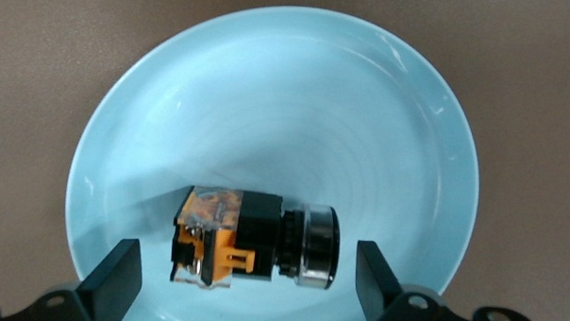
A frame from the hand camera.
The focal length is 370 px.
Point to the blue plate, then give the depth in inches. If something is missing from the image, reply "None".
(343, 109), 7 inches
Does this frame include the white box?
No.
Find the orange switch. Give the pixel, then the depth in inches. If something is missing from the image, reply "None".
(250, 236), 6 inches
